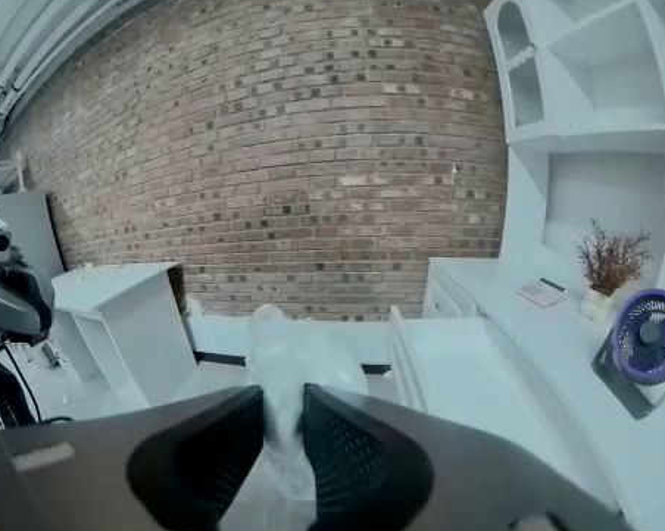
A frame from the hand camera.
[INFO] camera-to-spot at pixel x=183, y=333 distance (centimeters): 115.8
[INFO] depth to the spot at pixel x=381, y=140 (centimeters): 95.5
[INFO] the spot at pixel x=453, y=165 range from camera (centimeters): 98.1
